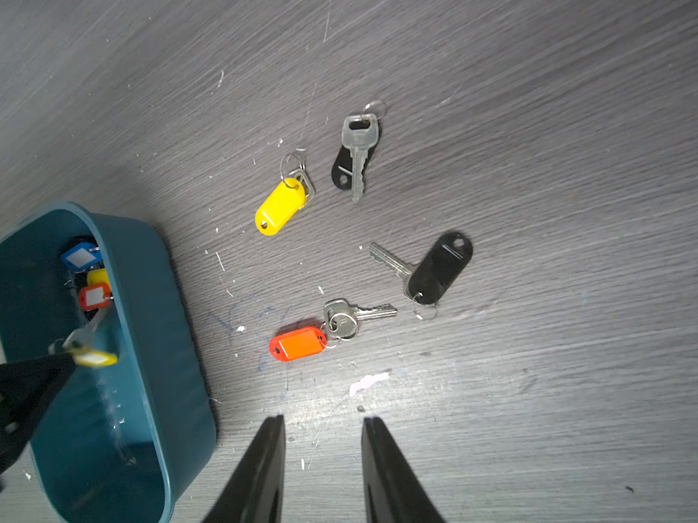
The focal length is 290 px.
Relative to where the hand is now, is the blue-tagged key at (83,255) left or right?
Left.
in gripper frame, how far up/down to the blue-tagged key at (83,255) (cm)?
Down by 3.2 cm.
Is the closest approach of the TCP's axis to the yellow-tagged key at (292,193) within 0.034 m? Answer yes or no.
No.
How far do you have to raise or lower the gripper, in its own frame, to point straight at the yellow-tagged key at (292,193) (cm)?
Up by 3.4 cm.
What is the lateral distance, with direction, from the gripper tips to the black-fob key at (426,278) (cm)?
Right by 6.0 cm.
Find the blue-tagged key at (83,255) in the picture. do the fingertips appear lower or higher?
Lower.
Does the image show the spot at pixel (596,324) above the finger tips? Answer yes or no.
Yes.
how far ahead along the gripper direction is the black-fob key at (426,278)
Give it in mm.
106 mm.
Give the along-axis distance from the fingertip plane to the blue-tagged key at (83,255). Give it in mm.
191 mm.
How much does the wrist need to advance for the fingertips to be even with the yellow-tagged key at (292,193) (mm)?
152 mm.
